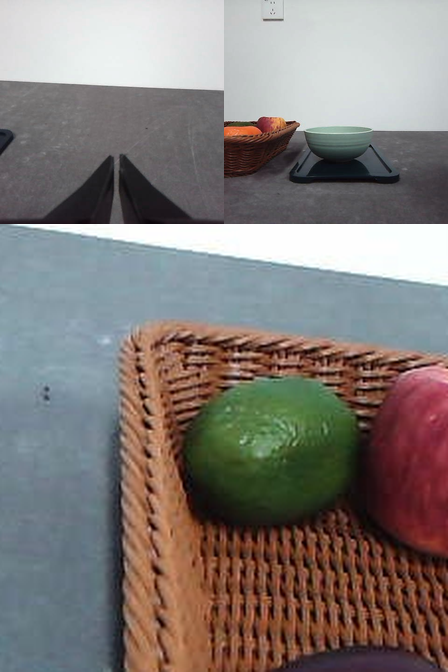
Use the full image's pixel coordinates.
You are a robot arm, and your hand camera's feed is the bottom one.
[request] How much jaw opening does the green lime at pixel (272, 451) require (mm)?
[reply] 70 mm
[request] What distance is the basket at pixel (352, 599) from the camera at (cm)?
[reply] 33.8 cm
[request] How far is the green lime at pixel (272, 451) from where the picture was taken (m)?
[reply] 0.335 m
